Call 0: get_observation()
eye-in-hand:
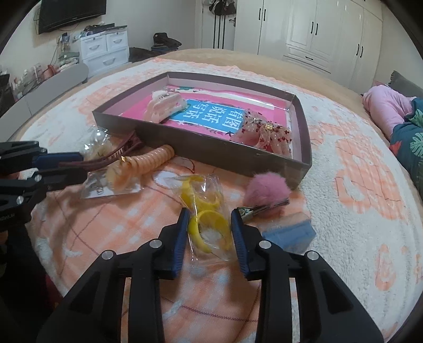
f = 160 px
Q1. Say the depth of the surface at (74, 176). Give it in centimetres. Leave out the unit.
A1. 10.6

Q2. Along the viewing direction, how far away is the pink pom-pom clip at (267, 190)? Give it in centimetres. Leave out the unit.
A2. 12.1

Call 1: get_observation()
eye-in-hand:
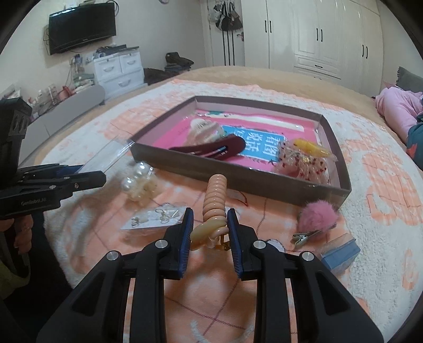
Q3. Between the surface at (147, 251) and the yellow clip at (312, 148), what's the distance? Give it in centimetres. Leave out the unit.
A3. 21.2

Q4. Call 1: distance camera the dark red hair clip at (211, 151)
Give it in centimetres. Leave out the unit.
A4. 20.9

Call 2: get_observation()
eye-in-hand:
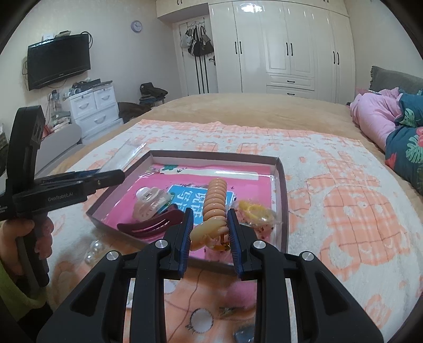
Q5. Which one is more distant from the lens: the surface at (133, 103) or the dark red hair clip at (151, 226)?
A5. surface at (133, 103)

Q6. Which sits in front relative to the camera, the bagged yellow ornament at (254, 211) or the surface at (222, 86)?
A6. bagged yellow ornament at (254, 211)

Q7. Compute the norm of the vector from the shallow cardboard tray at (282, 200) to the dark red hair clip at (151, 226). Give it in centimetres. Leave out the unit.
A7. 19.4

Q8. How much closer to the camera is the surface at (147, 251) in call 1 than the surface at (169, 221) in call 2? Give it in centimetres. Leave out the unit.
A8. 15.5

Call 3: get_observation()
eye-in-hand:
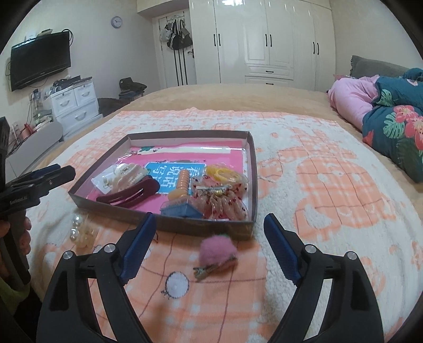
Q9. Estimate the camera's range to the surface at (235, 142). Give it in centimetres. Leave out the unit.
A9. 33.7

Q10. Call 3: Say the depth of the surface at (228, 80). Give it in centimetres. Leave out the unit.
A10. 227.9

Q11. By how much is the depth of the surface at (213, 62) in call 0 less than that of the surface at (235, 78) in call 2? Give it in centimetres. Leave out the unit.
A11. 163.2

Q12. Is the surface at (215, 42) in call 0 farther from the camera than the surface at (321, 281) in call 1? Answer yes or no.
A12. Yes.

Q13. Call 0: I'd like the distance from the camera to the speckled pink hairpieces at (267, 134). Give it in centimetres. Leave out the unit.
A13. 17.3

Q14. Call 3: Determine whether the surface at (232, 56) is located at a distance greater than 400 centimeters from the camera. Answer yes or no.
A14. No.

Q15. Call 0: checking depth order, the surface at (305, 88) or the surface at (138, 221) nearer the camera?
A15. surface at (138, 221)

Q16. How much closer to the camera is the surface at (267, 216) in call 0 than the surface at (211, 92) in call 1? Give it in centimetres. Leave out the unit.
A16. 36.5

